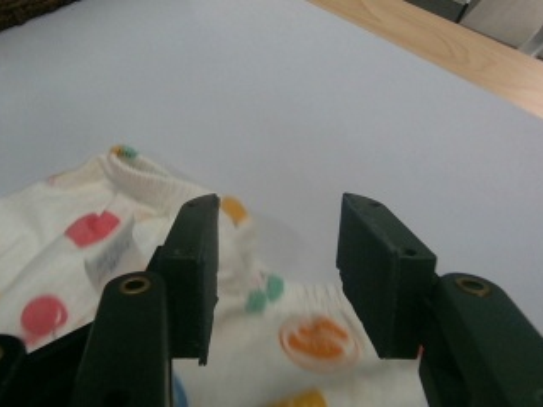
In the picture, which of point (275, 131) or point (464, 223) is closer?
point (464, 223)

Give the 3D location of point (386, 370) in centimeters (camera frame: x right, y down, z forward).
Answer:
(4.7, 7.0, 15.6)

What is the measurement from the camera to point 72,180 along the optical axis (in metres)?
0.194

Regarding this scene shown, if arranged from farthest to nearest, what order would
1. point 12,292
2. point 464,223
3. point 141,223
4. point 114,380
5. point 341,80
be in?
point 341,80 → point 464,223 → point 141,223 → point 12,292 → point 114,380

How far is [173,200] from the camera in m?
0.187

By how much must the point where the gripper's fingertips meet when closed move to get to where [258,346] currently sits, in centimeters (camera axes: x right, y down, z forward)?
(-0.6, 5.3, 4.4)

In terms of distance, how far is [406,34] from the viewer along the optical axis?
32.4 cm

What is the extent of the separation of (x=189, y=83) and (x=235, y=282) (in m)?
0.143

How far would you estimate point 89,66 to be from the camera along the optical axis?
0.244 meters

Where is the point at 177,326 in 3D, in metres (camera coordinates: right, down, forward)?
(-0.020, 0.025, 0.075)

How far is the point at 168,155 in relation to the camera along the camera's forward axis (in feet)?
0.685

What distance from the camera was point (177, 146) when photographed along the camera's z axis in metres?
0.213

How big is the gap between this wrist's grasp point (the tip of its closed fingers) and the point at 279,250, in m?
0.071

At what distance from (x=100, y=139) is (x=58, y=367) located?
0.177 metres

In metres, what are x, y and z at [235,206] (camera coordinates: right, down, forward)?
(-0.019, 0.001, 0.192)

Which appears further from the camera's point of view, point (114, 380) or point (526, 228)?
point (526, 228)

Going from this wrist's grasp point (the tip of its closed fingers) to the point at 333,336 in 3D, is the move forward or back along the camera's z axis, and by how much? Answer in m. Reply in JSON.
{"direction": "forward", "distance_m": 0.049}

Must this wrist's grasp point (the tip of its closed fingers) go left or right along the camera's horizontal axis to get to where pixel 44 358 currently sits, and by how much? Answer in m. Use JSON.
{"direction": "left", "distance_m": 0.038}

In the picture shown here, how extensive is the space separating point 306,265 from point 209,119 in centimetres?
11.0

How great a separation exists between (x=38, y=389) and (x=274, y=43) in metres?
0.266

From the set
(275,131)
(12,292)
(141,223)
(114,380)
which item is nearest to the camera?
(114,380)

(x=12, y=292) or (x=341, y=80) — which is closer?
(x=12, y=292)

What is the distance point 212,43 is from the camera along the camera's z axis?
268 millimetres

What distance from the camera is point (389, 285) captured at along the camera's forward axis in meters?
0.078

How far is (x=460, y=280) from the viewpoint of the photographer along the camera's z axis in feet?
0.243

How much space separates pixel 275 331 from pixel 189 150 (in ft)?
0.369

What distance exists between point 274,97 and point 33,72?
16.4cm
